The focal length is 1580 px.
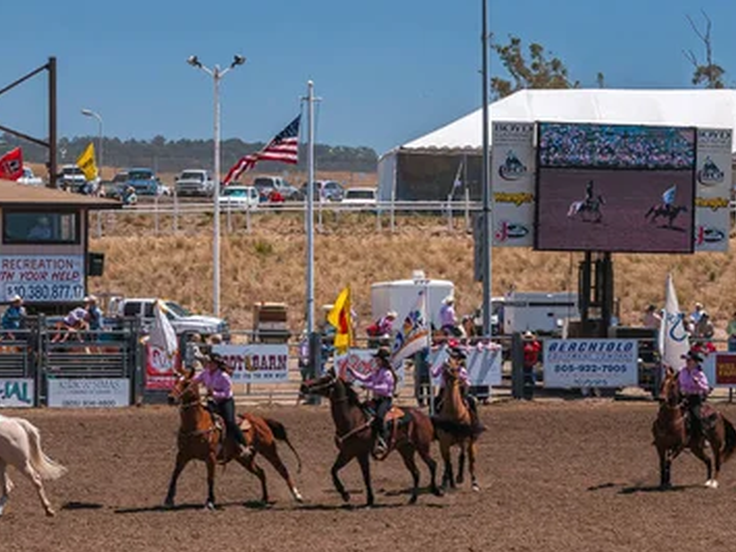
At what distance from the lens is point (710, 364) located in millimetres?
31439

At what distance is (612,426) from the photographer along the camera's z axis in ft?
88.0

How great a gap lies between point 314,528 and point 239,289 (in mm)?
33004

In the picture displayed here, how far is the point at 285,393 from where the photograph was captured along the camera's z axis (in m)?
30.9

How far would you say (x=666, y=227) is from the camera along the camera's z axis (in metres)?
32.2

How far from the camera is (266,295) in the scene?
48813 mm

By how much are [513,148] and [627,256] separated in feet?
71.3

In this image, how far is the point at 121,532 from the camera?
627 inches

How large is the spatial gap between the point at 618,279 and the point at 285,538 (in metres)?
36.5

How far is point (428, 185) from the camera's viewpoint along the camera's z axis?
6302cm

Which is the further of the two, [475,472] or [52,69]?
[52,69]

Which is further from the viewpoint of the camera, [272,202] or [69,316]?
[272,202]

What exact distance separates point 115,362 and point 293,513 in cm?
1243

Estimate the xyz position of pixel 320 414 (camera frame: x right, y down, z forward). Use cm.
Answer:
(-85, 245, 2825)

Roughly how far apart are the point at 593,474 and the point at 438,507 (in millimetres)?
3754

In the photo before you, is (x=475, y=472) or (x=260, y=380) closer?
(x=475, y=472)

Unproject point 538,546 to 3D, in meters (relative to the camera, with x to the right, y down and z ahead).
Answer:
(1.61, 2.56, 15.05)

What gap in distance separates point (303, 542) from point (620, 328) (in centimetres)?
1811

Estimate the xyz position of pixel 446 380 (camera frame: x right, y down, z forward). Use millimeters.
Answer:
(950, 1261, 19129)

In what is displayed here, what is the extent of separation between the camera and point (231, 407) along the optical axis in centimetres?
1784

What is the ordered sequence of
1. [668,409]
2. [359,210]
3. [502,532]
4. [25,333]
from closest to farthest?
[502,532]
[668,409]
[25,333]
[359,210]

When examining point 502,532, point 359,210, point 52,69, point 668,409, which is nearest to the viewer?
point 502,532

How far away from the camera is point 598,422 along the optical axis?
27346mm
